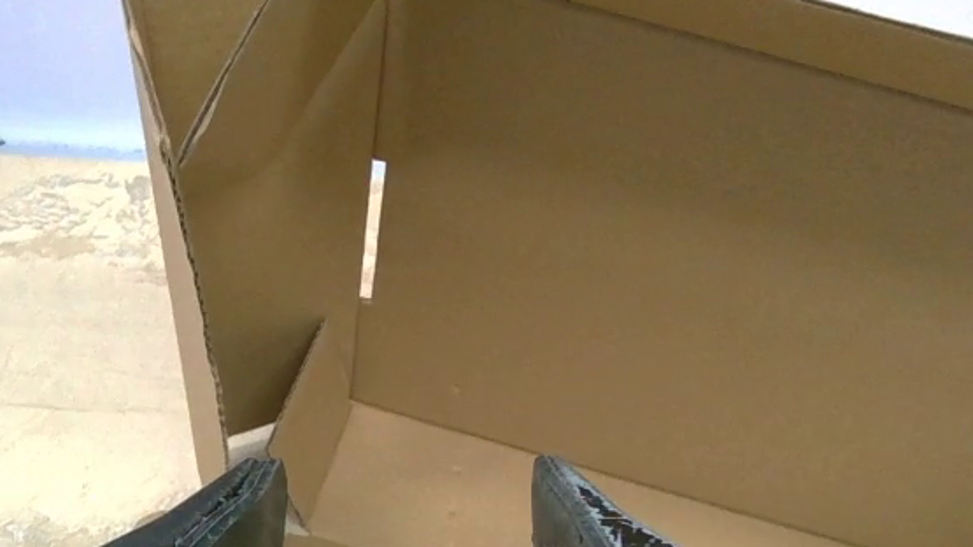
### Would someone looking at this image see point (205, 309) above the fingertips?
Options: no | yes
yes

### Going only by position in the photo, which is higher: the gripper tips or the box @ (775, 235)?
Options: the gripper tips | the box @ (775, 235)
the box @ (775, 235)

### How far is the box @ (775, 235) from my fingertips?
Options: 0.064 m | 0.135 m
0.135 m

